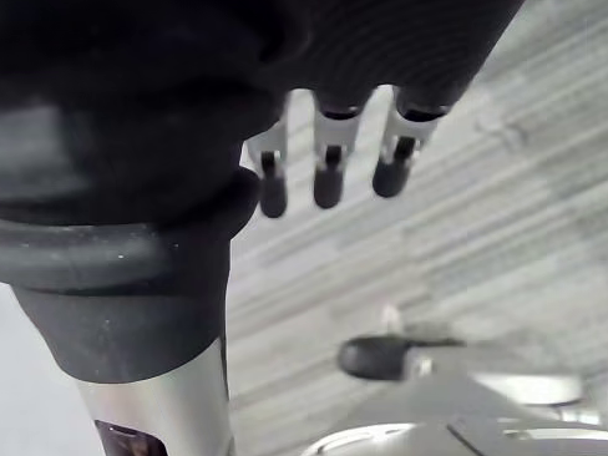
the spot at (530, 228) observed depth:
52.5 cm
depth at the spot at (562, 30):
56.4 cm
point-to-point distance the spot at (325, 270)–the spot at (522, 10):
48.8 cm
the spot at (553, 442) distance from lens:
15.5 cm
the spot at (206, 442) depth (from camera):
8.0 cm
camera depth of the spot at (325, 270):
61.4 cm
